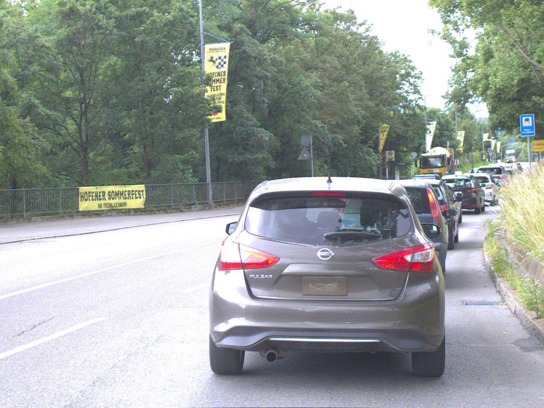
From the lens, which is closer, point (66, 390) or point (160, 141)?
point (66, 390)

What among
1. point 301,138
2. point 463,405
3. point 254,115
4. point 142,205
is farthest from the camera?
point 301,138

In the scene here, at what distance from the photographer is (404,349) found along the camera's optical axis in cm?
805

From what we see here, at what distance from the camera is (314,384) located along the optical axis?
28.3 ft

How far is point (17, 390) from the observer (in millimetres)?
8452

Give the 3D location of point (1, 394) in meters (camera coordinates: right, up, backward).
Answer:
(-1.91, -1.34, -8.25)

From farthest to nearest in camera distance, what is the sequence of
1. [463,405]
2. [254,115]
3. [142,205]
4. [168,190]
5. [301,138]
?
[301,138] > [254,115] > [168,190] > [142,205] > [463,405]

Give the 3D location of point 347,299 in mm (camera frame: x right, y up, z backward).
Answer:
(532, -663, -8148)

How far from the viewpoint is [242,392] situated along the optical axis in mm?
8332

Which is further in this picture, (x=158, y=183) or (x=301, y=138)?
(x=301, y=138)

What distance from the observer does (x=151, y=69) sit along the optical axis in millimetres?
51253

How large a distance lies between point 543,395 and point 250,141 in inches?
2188

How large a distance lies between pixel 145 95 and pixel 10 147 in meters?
13.4

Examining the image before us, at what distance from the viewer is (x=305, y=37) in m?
72.3

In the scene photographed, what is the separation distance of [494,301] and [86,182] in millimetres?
36080

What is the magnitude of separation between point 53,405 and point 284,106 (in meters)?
57.7

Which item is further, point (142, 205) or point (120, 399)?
point (142, 205)

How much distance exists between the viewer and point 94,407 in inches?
307

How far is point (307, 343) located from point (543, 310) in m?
4.09

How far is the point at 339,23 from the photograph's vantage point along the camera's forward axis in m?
76.4

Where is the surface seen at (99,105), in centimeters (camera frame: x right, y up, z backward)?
(-739, 420, -5000)

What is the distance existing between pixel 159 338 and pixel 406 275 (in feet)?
11.9

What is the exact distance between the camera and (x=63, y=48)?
46.9 m
